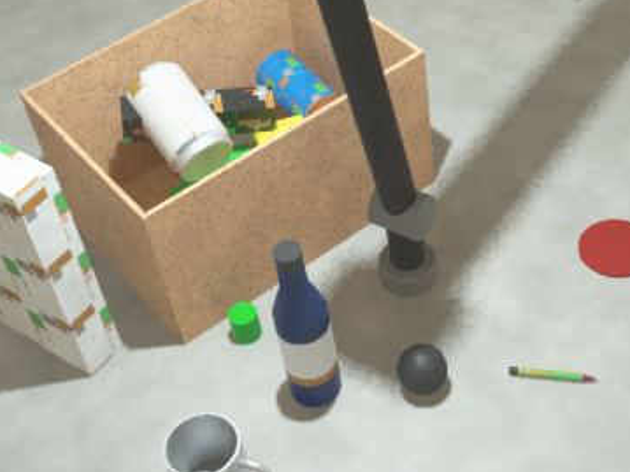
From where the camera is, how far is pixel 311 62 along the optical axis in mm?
1659

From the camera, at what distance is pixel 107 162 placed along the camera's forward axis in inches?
62.31

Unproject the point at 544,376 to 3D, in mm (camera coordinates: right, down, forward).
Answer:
(258, 157, 1312)

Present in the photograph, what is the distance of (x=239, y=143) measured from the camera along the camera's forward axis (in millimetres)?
1554

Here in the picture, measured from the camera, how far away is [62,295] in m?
1.30

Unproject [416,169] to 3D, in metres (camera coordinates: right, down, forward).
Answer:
(0.132, -0.087, 1.515)

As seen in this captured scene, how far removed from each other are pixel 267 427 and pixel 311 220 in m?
0.27

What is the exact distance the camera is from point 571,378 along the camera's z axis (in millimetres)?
1305

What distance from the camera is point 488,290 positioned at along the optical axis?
141.6 cm

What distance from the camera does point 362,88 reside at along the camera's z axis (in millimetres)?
1154

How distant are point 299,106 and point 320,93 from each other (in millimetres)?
33

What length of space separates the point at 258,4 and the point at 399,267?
439 mm

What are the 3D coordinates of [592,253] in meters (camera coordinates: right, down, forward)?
(0.340, 0.022, 1.429)

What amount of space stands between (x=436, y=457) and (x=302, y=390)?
165 mm

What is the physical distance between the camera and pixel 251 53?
1.64m

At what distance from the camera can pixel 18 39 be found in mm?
1901
